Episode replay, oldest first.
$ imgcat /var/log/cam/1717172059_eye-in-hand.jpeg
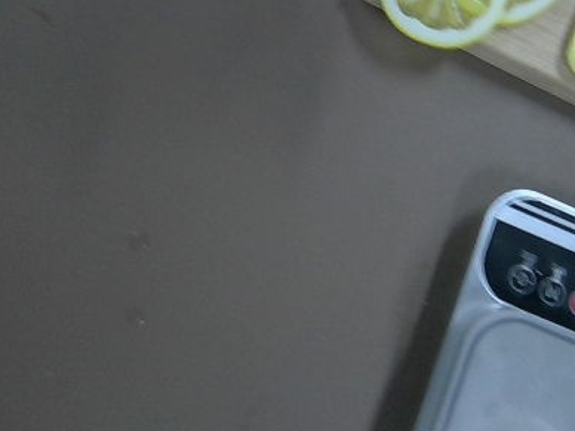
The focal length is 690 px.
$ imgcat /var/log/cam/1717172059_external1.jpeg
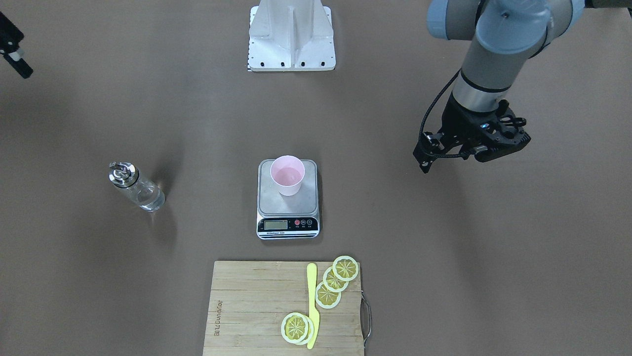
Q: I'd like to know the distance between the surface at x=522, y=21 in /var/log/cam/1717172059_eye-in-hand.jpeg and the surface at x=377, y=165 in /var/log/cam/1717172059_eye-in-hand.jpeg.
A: That's roughly 9.9 centimetres.
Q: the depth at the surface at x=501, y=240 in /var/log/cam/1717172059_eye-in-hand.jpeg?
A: Approximately 31.1 centimetres.
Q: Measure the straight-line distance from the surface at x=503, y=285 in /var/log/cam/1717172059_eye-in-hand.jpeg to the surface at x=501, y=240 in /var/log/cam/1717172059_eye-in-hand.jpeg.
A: It comes to 2.0 centimetres.
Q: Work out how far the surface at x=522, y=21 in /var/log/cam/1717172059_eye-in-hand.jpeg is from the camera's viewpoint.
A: I'd say 32.3 centimetres.
